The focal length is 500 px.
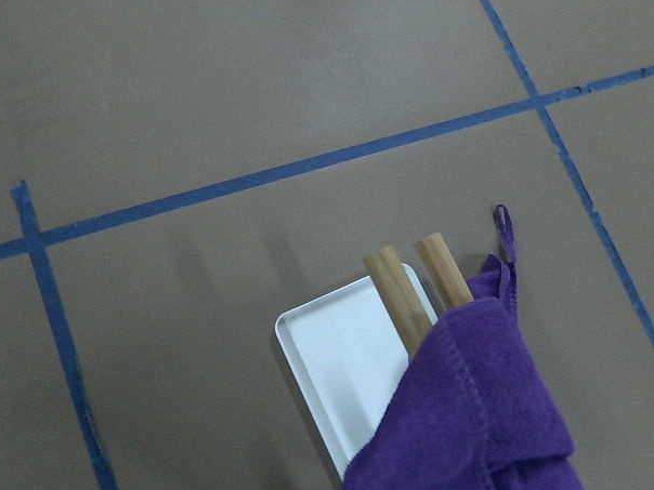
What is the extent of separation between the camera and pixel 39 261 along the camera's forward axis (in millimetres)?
312

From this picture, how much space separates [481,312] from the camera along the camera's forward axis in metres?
0.20

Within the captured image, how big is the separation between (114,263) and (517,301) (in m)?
0.29

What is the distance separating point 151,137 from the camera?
0.35 metres

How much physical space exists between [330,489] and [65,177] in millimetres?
264

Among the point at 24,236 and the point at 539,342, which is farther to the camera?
the point at 539,342

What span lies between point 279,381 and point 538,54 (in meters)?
0.36

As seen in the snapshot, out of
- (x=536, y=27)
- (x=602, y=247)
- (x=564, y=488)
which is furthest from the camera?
(x=536, y=27)

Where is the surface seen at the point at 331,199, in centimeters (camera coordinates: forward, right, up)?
(36.7, 0.4, 3.3)

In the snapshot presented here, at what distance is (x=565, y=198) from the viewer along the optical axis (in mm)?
415

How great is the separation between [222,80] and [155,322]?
0.599ft

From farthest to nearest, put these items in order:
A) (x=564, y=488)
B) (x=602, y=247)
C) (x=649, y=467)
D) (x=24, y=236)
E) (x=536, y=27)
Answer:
(x=536, y=27) → (x=602, y=247) → (x=649, y=467) → (x=24, y=236) → (x=564, y=488)

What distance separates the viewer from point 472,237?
1.265 ft

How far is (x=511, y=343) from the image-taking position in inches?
7.70

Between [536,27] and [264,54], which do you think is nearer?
[264,54]

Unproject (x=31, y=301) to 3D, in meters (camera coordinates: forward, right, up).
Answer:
(0.304, -0.180, -0.034)

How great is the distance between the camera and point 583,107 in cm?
44.6

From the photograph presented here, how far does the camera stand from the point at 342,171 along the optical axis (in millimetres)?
376

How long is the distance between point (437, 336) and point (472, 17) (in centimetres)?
35.1

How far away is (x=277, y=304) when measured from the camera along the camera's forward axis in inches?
13.31

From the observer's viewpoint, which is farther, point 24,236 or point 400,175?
point 400,175

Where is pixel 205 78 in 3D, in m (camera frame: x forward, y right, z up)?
(0.370, -0.089, 0.122)

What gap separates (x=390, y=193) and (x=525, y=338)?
0.15m
